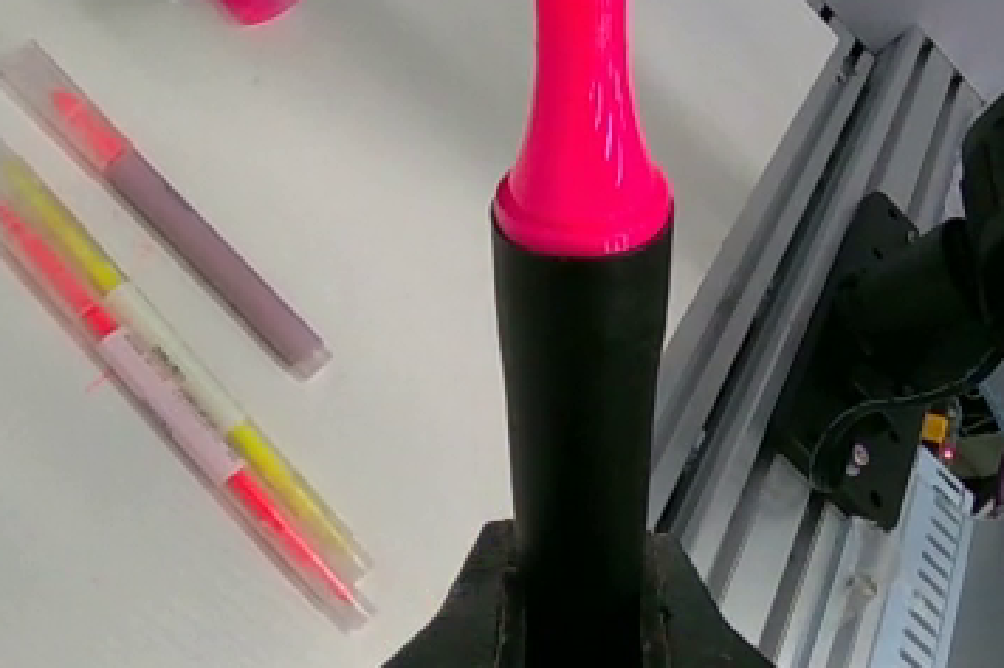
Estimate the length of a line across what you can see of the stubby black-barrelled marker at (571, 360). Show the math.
True size ~ 1.5 cm
Edges: (503, 360), (658, 360)
Size in pixels = 658 - 503 = 155 px
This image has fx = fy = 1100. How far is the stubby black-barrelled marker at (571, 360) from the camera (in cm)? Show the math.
Depth = focal length * true size / size in pixels = 1100 * 1.5 / 155 = 10.6 cm
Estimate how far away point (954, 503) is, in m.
0.510
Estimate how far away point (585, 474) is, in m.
0.107
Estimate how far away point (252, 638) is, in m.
0.281
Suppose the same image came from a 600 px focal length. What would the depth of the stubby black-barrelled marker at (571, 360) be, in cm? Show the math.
Depth = focal length * true size / size in pixels = 600 * 1.5 / 155 = 5.8 cm
